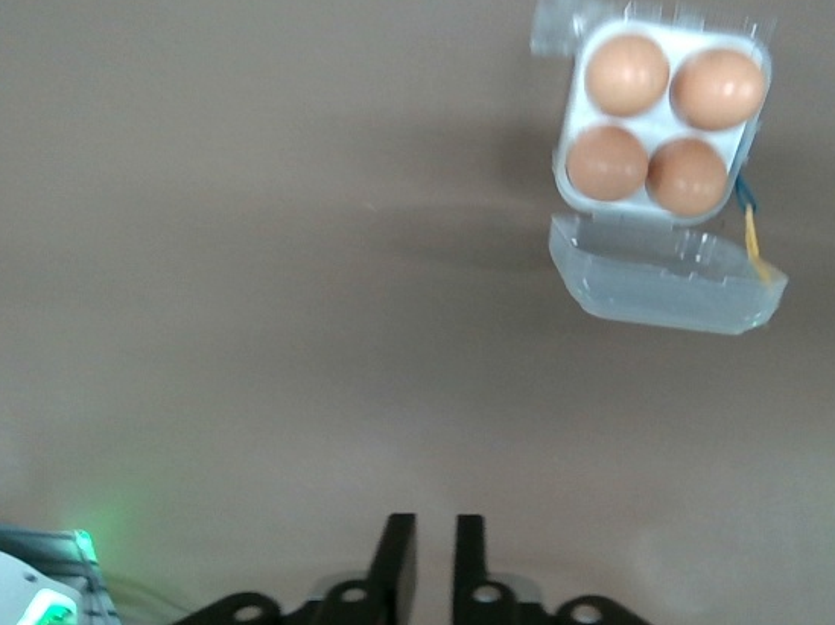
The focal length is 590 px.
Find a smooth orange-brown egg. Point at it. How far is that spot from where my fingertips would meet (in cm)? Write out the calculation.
Where the fingertips would meet: pixel (434, 550), depth ≈ 16.4 cm
Smooth orange-brown egg: pixel (688, 172), depth ≈ 32.6 cm
Ahead = object depth - fingertip depth = 32.6 - 16.4 = 16.2 cm
Right of the fingertips ≈ 13.1 cm
Down from the fingertips ≈ -14.8 cm
Straight-line distance = √(ahead² + right² + down²) = √(16.2² + 13.1² + (-14.8)²) = 25.6 cm
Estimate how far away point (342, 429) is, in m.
0.471
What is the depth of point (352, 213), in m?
0.380
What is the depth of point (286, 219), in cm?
38.2
